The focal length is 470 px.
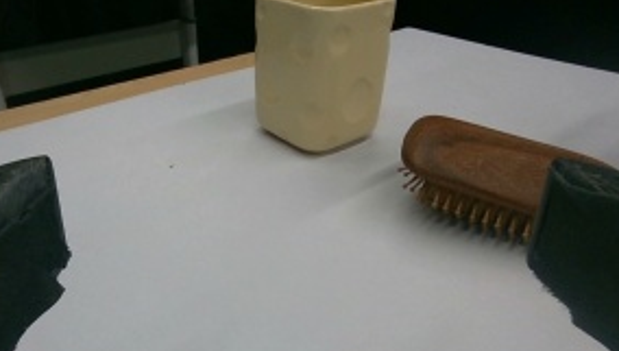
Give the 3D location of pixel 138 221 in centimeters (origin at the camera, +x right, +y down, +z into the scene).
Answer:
(-10.6, 2.8, 28.3)

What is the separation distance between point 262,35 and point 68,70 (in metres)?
1.550

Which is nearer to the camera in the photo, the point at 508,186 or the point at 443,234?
the point at 508,186

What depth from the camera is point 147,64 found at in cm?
184.2

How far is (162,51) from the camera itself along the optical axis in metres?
1.854

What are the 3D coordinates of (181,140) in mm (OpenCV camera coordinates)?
(-106, -29, 384)

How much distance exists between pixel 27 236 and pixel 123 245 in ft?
0.659

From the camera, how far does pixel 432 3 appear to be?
1241 millimetres

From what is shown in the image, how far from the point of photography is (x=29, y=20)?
66.64 inches

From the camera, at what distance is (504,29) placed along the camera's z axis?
109.4 centimetres

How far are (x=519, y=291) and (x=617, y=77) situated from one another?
1.404 ft

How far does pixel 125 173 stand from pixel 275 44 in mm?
143

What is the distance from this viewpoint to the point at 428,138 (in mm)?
291

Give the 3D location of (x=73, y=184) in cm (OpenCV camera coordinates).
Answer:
(-16.4, 0.6, 31.4)

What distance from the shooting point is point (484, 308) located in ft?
0.795

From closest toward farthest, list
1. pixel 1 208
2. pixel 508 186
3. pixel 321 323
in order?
pixel 1 208 → pixel 321 323 → pixel 508 186

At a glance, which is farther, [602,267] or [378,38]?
[378,38]

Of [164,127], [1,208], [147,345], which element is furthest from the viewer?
[164,127]

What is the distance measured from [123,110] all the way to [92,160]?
0.331ft

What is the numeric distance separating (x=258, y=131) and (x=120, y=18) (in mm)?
1756

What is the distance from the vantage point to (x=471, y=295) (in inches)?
9.83

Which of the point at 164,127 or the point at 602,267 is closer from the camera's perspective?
the point at 602,267

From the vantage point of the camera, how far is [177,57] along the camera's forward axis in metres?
1.926
